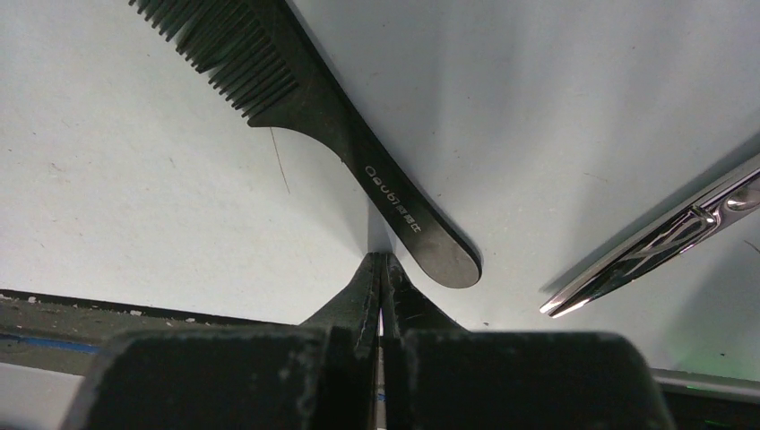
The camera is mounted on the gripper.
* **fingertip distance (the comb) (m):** 0.088
